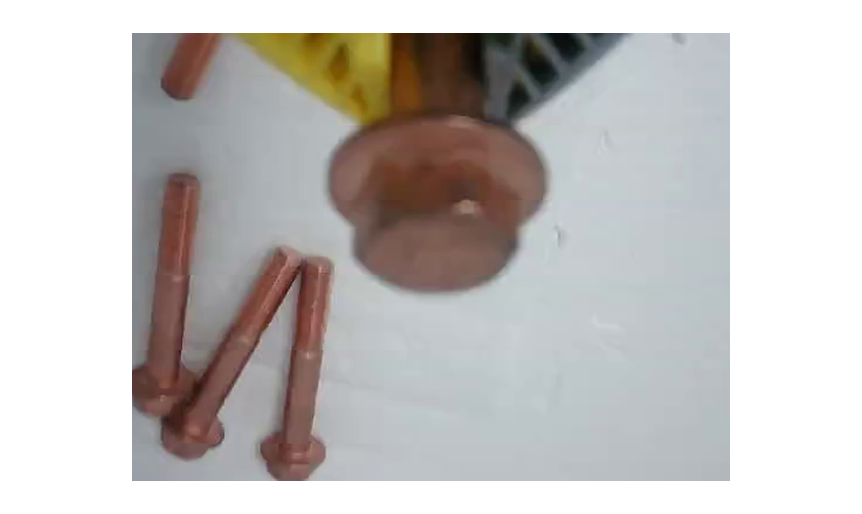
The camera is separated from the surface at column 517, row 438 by 25.9 cm.
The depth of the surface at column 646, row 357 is 26.2 cm.
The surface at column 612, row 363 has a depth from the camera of 26.0 cm.
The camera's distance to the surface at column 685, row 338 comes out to 26.2 cm.
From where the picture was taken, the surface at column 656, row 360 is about 26.2 cm away.
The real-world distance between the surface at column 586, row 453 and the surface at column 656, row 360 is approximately 5.6 cm.
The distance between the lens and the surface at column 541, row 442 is 26.1 cm.
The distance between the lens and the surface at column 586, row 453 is 26.1 cm.
